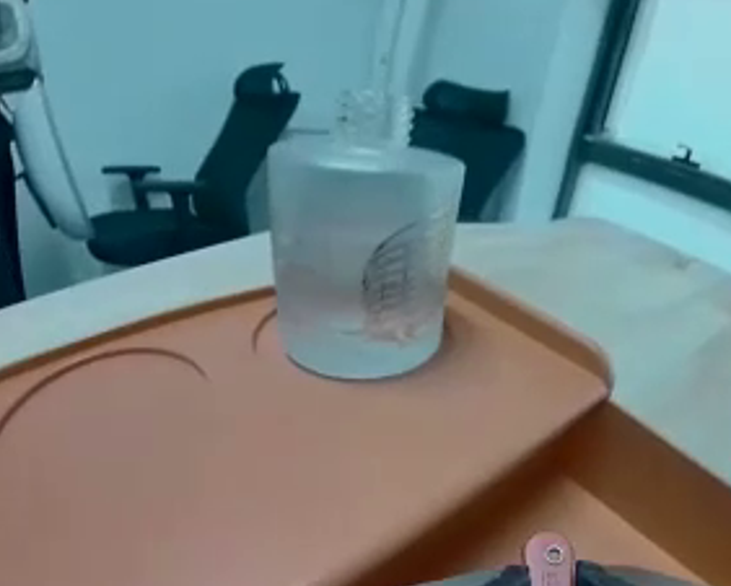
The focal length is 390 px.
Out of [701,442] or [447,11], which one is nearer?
[701,442]

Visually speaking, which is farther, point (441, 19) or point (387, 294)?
point (441, 19)

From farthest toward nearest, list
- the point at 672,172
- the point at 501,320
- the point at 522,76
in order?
the point at 522,76, the point at 672,172, the point at 501,320

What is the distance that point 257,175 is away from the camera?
2.00 m

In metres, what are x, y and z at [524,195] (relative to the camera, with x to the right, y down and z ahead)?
(0.589, -0.400, 1.457)

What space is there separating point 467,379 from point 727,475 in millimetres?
194

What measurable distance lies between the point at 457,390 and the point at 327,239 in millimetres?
69

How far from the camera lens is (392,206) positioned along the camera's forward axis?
0.11 metres

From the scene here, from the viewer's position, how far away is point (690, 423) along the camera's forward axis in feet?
0.66

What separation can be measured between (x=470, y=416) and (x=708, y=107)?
63.52 inches

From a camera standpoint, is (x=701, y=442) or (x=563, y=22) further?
(x=563, y=22)

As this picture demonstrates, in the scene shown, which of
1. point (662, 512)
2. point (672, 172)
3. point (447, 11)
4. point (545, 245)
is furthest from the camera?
point (447, 11)

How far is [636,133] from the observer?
128.7 cm

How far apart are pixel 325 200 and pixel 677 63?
5.581 ft

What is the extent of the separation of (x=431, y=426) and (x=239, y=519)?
6.3 centimetres

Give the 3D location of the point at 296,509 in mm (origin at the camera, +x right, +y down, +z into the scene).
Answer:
(-21, 55, 99)

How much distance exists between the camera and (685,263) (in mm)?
592

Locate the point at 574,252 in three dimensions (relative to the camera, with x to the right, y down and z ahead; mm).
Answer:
(311, -73, 552)

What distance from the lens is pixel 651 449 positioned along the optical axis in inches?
4.64

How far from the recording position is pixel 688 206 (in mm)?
1112

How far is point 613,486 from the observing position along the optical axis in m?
0.14

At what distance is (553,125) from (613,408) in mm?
1535

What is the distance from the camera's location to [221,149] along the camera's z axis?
1730 mm
